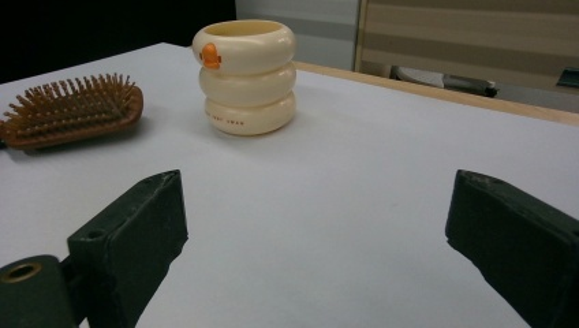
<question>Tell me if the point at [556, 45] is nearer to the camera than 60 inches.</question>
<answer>yes</answer>
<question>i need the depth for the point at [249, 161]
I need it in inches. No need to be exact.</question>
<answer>11</answer>
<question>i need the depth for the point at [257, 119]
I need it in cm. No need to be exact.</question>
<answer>30</answer>
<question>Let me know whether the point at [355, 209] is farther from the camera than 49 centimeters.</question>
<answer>no</answer>
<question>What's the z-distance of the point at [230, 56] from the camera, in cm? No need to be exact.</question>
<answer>26</answer>
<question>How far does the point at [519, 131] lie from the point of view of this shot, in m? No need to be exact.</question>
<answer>0.31</answer>
